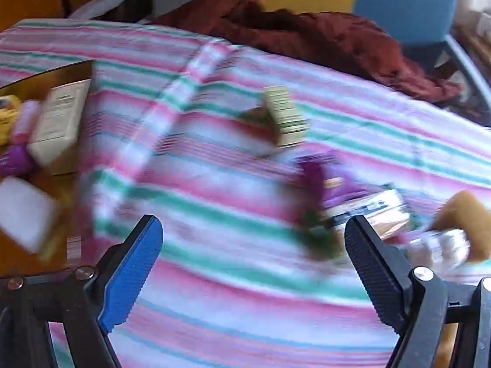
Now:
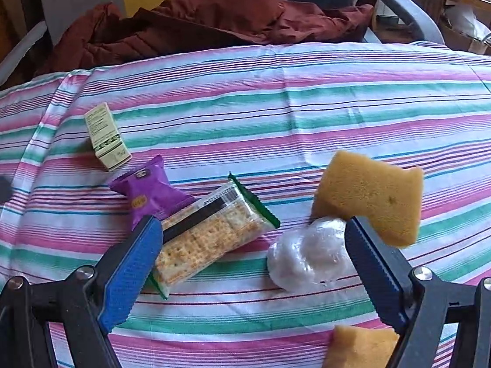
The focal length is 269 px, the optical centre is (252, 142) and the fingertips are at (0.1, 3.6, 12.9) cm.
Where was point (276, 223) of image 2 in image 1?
[414, 228]
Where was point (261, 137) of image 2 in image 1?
[398, 164]
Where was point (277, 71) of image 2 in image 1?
[409, 117]
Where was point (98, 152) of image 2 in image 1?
[284, 129]
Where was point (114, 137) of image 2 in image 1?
[301, 121]
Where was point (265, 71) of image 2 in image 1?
[400, 114]
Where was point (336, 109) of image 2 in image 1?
[443, 161]
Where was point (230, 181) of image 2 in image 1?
[389, 188]
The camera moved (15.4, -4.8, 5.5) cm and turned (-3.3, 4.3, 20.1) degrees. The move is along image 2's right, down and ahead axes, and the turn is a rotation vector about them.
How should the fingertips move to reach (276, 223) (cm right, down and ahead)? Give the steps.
Same point in image 1: (414, 228)
Lens distortion: too large to triangulate
Estimated depth: about 19.7 cm
Right of the camera: about 1.8 cm
Down from the camera: about 6.2 cm
Offset = (right, down, depth) - fingertips = (1.8, 6.2, 19.7) - (0.1, 3.6, 12.9) = (1.7, 2.6, 6.8) cm
Between the fingers? no
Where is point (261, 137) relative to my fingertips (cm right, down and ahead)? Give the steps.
Same point in image 1: (398, 164)
Lens distortion: too large to triangulate
Estimated depth: about 26.9 cm
Right of the camera = (x - centre x) * depth / focal length = (261 - 252) * 26.9 / 269 = 0.9 cm
Down from the camera = (y - centre y) * depth / focal length = (137 - 142) * 26.9 / 269 = -0.5 cm
Offset = (right, down, depth) - fingertips = (0.9, -0.5, 26.9) - (0.1, 3.6, 12.9) = (0.8, -4.1, 14.0) cm
Between the fingers? no
